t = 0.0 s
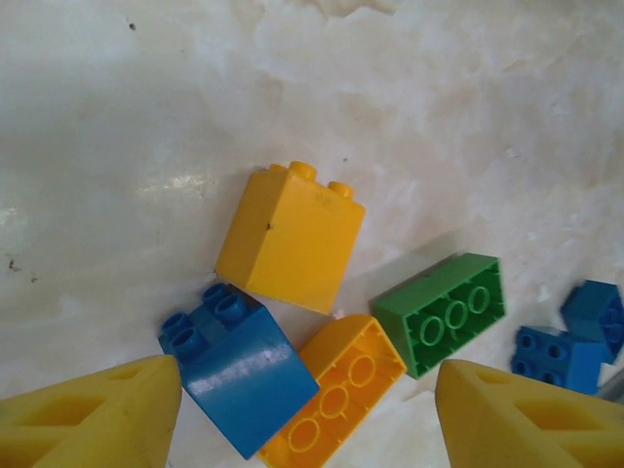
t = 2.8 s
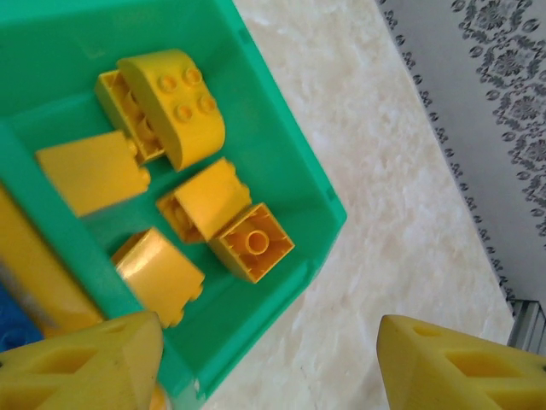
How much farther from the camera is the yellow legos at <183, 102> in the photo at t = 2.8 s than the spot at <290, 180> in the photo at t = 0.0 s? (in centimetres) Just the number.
5.7
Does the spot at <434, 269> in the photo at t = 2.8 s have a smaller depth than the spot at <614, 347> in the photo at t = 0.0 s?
No.
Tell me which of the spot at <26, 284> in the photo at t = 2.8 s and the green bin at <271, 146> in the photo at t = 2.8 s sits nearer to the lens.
spot at <26, 284> in the photo at t = 2.8 s
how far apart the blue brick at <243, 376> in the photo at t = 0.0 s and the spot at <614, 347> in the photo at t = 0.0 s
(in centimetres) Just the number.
27.1
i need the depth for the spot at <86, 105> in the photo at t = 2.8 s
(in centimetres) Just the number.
18.3
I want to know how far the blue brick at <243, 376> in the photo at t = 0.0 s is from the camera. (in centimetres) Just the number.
11.3
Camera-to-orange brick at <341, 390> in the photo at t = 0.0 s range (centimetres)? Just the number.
14.6
